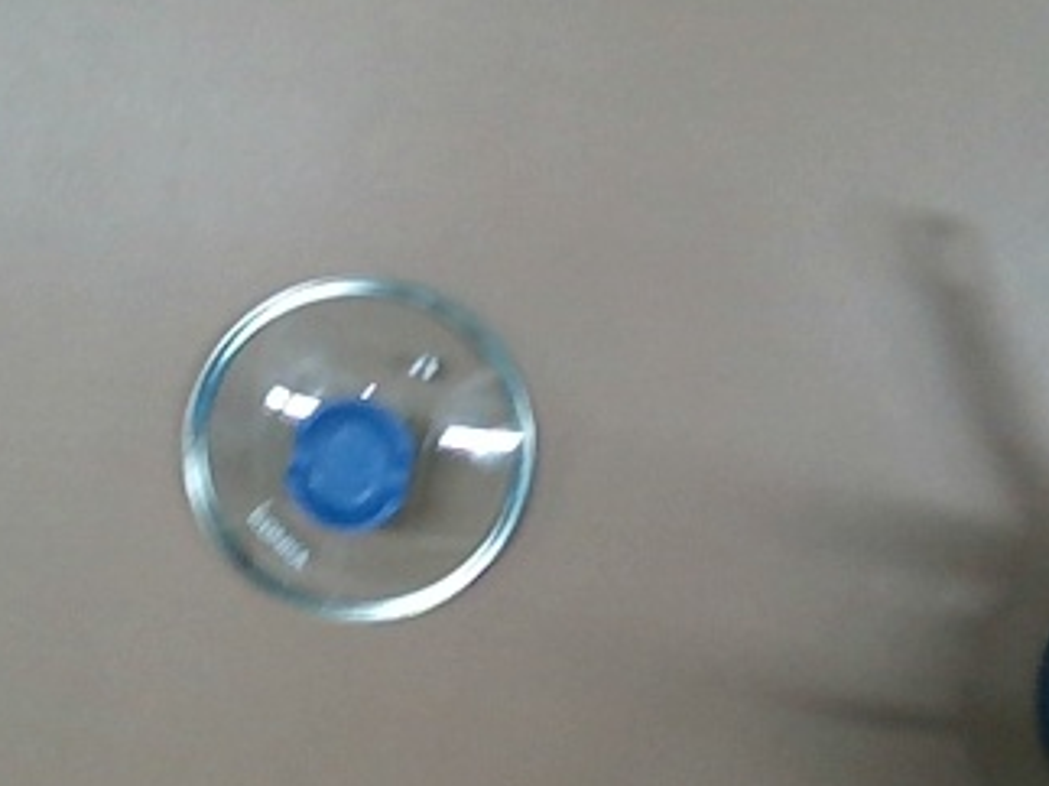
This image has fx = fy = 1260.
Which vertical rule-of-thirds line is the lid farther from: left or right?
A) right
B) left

A

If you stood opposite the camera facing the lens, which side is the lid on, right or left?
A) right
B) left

A

